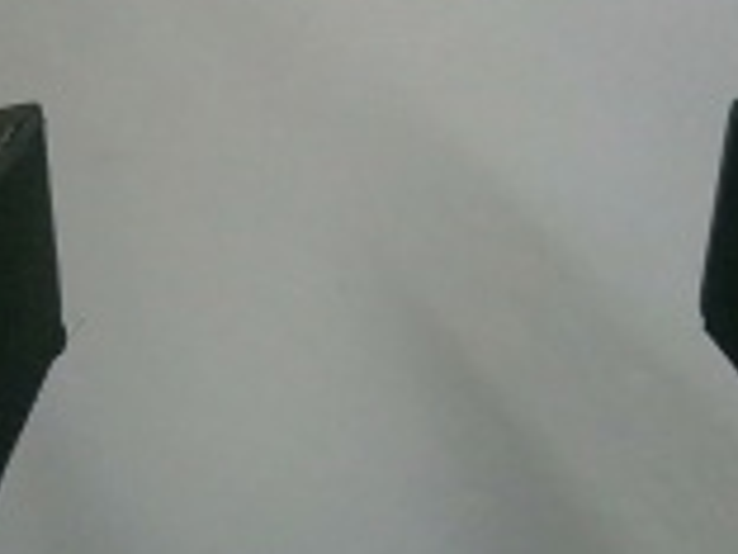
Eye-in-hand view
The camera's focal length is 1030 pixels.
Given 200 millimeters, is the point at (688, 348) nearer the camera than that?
yes
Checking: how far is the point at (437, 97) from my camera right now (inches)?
~7.8 inches
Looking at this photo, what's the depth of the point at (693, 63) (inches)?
~7.6 inches
